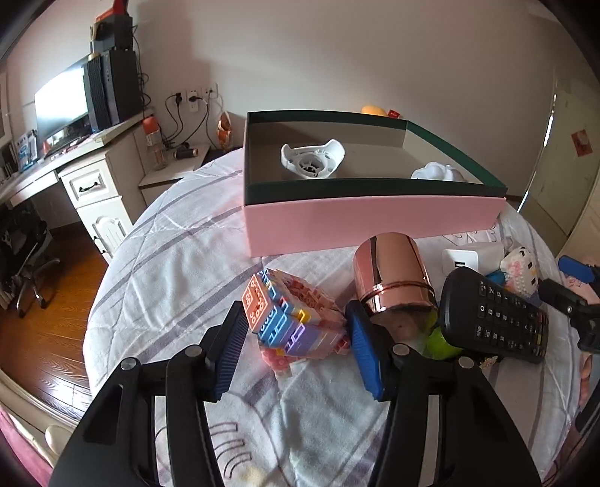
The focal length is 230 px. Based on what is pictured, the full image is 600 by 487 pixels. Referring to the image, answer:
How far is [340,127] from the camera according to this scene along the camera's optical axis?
0.325 meters

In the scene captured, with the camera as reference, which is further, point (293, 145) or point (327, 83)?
point (327, 83)

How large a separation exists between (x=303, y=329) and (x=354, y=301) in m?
0.037

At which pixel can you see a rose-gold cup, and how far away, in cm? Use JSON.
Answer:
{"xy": [390, 270], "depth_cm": 11.0}

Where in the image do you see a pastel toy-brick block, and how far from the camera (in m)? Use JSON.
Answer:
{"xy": [289, 315], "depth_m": 0.086}

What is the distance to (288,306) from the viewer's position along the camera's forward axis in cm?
8.7

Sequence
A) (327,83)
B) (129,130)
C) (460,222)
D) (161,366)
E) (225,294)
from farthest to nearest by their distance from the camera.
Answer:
(327,83), (129,130), (460,222), (225,294), (161,366)

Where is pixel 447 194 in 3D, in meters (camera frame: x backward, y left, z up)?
(-0.159, -0.127, 0.043)

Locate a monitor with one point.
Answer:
(64, 109)

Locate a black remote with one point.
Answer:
(491, 318)

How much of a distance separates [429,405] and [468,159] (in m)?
0.285

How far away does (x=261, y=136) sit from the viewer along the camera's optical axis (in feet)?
1.025

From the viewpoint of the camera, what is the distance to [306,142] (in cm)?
33.2

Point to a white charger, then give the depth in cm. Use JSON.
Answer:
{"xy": [469, 259], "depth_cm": 13.5}

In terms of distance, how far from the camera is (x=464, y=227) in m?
0.193

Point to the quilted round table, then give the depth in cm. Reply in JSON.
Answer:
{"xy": [169, 270], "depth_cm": 15.0}

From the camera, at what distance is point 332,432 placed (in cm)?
8.2

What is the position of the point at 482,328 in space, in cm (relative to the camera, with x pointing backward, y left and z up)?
(-8.6, -10.0, -4.3)

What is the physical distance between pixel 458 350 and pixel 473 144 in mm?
2055

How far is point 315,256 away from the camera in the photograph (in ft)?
0.553

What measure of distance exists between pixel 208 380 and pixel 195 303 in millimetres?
78

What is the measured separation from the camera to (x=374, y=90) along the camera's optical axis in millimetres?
1049

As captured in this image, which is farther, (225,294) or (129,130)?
(129,130)
